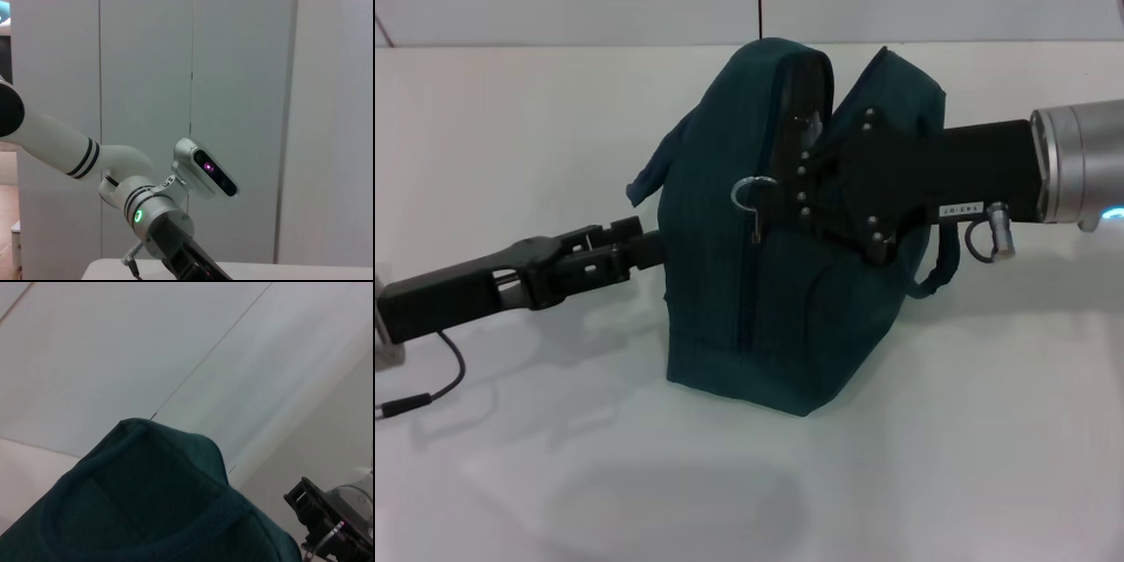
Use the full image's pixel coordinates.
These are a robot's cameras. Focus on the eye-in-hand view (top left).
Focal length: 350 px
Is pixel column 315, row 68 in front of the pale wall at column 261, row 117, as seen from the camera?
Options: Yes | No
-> Yes
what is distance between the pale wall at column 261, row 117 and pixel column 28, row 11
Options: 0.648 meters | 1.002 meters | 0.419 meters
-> 1.002 meters
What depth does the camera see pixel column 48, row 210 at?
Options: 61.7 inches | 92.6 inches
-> 61.7 inches
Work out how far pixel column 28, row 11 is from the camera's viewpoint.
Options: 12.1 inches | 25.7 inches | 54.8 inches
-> 54.8 inches
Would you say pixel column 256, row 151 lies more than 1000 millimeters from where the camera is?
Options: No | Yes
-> Yes
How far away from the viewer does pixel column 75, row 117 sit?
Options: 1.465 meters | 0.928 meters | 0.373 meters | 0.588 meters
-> 1.465 meters
